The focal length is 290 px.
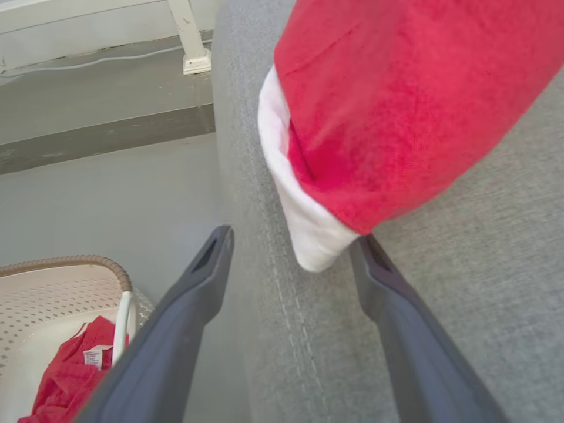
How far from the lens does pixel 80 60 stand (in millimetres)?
636

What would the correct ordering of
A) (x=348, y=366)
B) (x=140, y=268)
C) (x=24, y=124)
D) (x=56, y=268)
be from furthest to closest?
1. (x=24, y=124)
2. (x=140, y=268)
3. (x=56, y=268)
4. (x=348, y=366)

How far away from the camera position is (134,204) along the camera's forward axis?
518 millimetres

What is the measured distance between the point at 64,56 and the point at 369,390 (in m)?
0.919

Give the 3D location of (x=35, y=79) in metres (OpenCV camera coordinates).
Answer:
(-0.548, -0.293, 0.609)

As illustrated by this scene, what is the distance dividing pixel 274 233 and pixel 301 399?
0.223 feet

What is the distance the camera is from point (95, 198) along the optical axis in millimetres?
529

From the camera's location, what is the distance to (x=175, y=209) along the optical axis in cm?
50.9

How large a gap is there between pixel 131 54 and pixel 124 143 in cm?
21.8

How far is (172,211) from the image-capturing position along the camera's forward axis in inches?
19.96

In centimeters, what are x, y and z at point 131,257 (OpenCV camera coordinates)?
(-24.9, 7.6, 46.8)

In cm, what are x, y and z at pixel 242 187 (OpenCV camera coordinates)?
(-2.2, -1.3, 15.7)

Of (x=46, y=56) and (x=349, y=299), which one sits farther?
(x=46, y=56)

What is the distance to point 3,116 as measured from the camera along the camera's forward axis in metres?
0.552

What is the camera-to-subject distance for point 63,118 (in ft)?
1.851

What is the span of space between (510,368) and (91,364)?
385 millimetres

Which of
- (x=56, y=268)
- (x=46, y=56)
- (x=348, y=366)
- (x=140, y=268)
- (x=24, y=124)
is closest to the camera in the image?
(x=348, y=366)

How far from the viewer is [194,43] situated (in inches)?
24.21

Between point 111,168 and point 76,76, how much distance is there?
0.236 metres

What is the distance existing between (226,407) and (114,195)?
0.406m

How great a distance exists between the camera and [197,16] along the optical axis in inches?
23.06

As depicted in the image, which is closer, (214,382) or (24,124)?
(214,382)

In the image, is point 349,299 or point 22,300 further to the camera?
point 22,300
